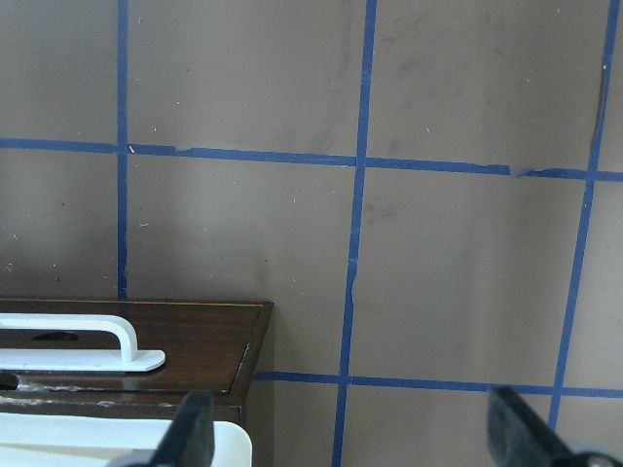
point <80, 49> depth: 44.7 cm
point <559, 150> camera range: 45.9 cm
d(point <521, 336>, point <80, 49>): 54.7 cm
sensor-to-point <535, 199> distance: 46.8 cm
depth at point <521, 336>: 49.2 cm
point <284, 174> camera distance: 46.5 cm
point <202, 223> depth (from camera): 47.4 cm
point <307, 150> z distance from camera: 46.1 cm
